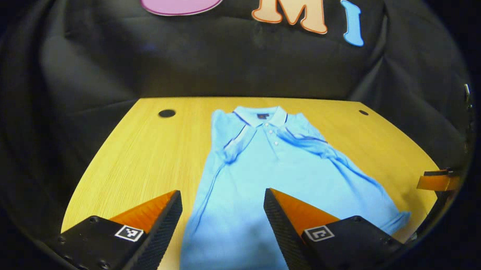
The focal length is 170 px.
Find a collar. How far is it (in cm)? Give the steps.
Position in the image: (247, 113)
Endpoints: (238, 116), (287, 116)
Apparent size = 287 - 238 = 49 px
Actual size ≈ 14.3 cm
Distance from the camera = focal length * actual size / apparent size = 170 * 14.3 / 49 = 49.6 cm
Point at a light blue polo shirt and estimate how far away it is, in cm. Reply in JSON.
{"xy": [272, 152], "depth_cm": 33.3}
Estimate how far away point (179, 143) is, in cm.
34.4
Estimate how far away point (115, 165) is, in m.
0.263
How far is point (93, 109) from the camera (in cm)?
49.3
